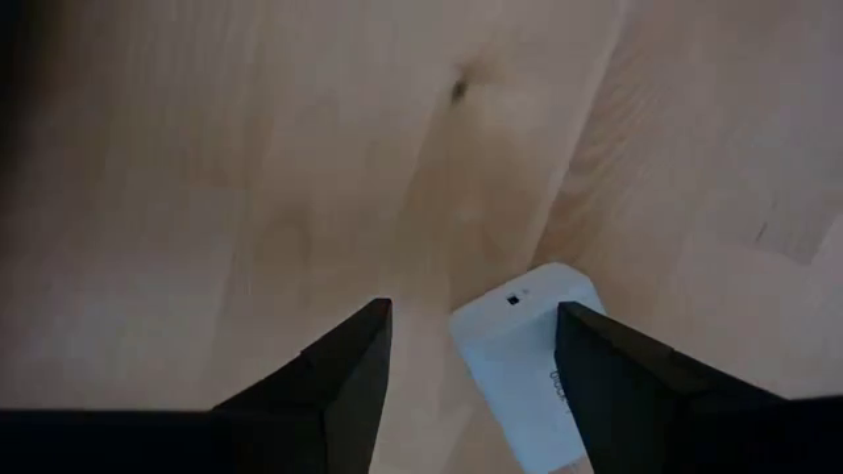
Q: What's the left-right separation from the fingertips to the small white charger block (meters)?
A: right by 0.01 meters
